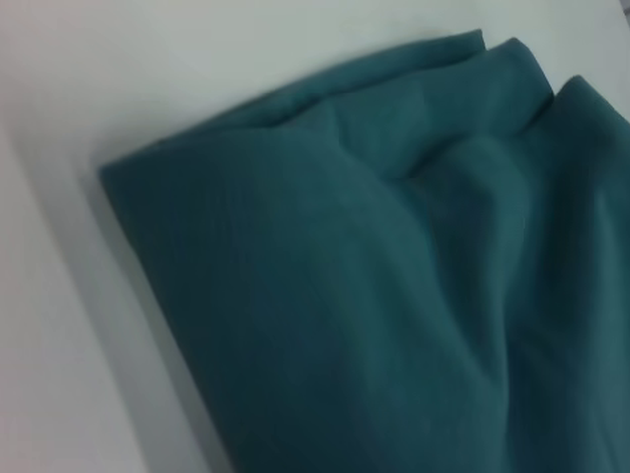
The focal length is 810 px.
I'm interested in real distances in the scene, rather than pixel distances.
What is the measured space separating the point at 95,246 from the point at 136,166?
0.02 metres

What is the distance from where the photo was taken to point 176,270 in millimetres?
191

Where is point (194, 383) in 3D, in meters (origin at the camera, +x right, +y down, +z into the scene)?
(-0.028, 0.034, 0.188)

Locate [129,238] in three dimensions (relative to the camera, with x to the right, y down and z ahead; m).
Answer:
(-0.043, 0.000, 0.191)

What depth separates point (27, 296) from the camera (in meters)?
0.16

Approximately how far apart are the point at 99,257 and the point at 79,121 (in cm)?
3.3

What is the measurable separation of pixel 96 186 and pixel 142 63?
41 mm

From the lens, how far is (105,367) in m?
0.17

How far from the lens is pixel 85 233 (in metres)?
0.18

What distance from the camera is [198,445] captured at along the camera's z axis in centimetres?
18.1

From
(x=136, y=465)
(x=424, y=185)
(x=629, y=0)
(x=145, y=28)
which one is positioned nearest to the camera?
(x=136, y=465)

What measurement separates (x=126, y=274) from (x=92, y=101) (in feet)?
0.14

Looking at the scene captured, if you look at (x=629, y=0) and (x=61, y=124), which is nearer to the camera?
(x=61, y=124)

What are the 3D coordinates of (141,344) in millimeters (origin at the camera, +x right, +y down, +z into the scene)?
(-38, 24, 177)

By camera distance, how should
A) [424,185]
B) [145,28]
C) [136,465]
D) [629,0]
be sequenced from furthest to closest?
[629,0] → [424,185] → [145,28] → [136,465]

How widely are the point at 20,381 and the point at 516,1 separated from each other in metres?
0.39

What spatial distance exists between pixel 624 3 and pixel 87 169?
2.150ft

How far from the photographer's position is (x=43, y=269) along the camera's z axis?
0.17 metres

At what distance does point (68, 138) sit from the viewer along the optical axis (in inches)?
7.21

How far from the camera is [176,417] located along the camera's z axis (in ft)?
0.58

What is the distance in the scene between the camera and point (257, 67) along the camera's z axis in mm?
248

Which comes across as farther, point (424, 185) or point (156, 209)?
point (424, 185)
